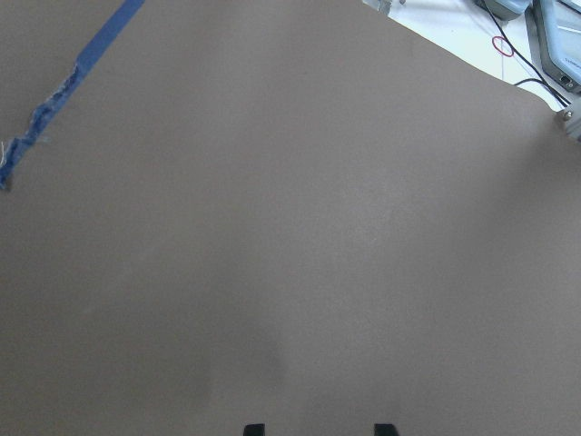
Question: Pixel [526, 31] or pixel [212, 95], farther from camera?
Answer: Pixel [526, 31]

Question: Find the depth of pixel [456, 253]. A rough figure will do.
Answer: 282 mm

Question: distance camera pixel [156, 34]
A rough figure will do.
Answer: 268 mm

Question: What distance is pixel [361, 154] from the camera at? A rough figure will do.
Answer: 289 mm

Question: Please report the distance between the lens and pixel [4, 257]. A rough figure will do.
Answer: 182 mm

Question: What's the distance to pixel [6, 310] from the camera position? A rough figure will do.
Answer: 174 mm

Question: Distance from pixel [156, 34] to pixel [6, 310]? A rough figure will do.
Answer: 184 mm

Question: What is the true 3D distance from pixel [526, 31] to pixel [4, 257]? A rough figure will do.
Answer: 808 mm

